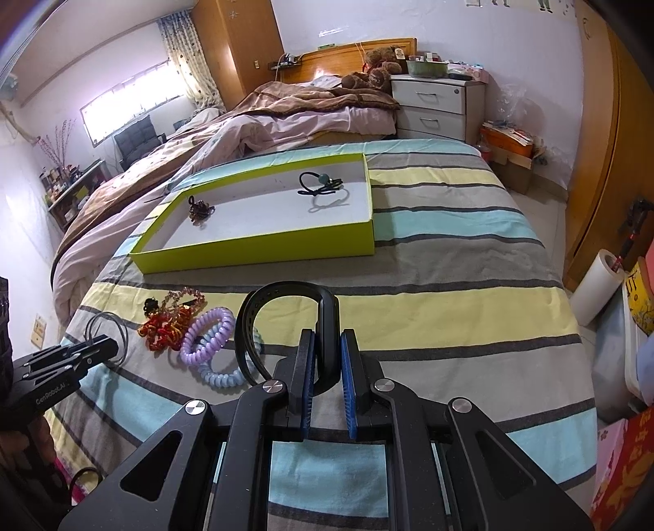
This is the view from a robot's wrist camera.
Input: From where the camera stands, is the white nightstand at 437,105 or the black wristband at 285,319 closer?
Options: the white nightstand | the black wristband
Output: the black wristband
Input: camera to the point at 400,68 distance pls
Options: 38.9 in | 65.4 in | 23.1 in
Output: 38.9 in
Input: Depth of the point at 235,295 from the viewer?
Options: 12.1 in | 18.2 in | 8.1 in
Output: 8.1 in
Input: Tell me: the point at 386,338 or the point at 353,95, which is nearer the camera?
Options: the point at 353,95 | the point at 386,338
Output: the point at 386,338
